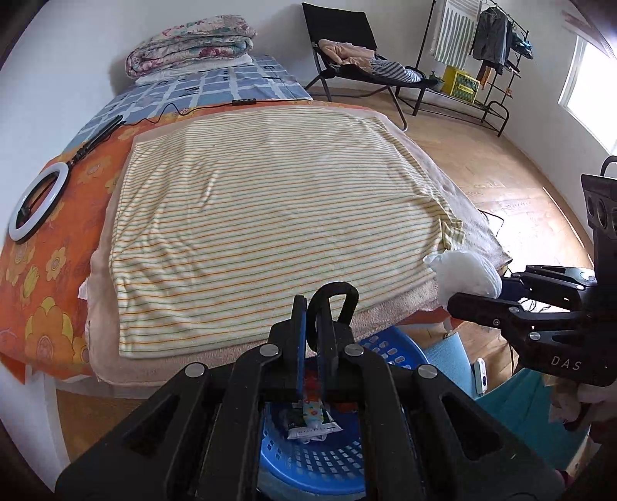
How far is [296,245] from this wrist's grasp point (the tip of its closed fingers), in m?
0.15

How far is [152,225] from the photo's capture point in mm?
264

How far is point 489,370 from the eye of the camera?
1.561 feet

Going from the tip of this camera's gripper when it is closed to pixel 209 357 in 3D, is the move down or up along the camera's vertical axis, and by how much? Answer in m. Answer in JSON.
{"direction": "down", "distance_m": 0.075}

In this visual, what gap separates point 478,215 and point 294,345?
0.47m

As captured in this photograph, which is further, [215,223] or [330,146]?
[330,146]

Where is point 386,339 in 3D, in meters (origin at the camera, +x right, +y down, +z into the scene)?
(0.110, 0.136, 0.304)

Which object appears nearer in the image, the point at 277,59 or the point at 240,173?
the point at 240,173

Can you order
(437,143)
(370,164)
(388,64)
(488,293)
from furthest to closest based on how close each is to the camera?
(437,143), (388,64), (370,164), (488,293)

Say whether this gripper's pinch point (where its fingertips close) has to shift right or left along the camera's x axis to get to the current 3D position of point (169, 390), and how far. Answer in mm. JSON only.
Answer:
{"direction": "left", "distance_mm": 42}

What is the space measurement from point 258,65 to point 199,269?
4.217ft

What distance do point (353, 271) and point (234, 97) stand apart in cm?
70.2

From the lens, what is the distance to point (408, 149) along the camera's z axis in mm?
496

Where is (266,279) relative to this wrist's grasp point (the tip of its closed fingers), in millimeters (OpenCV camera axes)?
(-46, 4, 123)

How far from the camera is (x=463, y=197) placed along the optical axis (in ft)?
1.35

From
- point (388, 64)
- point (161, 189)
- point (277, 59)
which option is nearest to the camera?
point (161, 189)

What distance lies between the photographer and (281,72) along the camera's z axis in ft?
3.00

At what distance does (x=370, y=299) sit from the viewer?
251mm

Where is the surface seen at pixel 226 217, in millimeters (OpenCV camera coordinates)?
(-107, -33, 294)

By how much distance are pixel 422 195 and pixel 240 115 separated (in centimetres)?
41.0

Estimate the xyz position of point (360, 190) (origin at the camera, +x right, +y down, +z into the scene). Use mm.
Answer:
(80, -82, 358)

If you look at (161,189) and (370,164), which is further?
(370,164)

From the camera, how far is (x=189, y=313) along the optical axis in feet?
0.71

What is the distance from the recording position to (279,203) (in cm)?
31.9

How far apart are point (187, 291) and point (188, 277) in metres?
0.02

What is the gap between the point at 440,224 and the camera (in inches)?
13.20

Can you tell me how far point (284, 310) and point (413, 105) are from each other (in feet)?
6.79
